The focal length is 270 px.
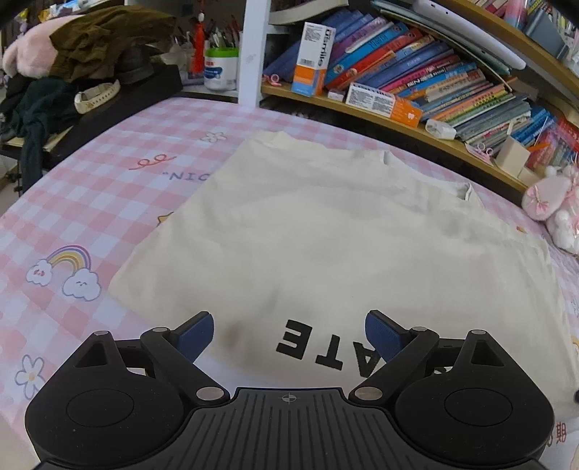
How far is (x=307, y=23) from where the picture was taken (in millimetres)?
337

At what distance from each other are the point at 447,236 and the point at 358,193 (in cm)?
12.2

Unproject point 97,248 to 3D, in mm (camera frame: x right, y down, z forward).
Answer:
(-178, 0, 204)

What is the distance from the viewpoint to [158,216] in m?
0.24

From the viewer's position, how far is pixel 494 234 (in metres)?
0.31

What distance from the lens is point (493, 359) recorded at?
0.06 metres

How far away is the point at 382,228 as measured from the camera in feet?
0.90

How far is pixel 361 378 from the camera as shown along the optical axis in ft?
0.54

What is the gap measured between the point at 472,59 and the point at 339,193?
40.3 centimetres

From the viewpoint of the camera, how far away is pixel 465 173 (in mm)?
449

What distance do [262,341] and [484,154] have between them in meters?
0.56

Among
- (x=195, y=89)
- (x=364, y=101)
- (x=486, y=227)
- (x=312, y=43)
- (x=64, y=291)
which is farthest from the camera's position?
(x=195, y=89)

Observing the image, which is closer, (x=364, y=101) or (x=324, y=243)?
(x=324, y=243)

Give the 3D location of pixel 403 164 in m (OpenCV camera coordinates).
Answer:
(0.176, -0.129, 0.379)

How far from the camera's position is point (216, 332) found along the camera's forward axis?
17.6cm

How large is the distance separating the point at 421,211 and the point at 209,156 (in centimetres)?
27.9

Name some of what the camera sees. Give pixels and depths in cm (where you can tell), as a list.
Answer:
- pink checked bed sheet [90,202]: 24.1 cm
- bookshelf [416,90]: 42.4 cm
- pink plush toy [549,202]
- cream T-shirt [326,246]: 24.5 cm

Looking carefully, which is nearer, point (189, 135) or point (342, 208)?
point (342, 208)
